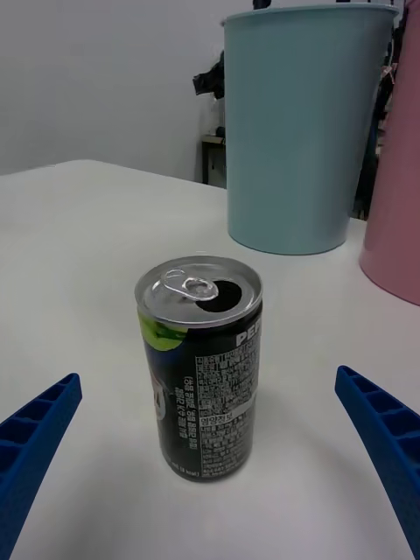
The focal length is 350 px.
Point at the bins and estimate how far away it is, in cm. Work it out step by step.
Position in the image: (307, 132)
Endpoints: (297, 254), (309, 6)
Size in pixels = √((309 - 297)² + (254 - 6)²) = 248 px
Real size ≈ 21.9 cm
Distance = focal length · real size / size in pixels = 350 · 21.9 / 248 = 30.9 cm
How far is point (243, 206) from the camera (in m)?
0.384
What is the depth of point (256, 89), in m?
0.311
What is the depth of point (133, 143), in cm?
154.8
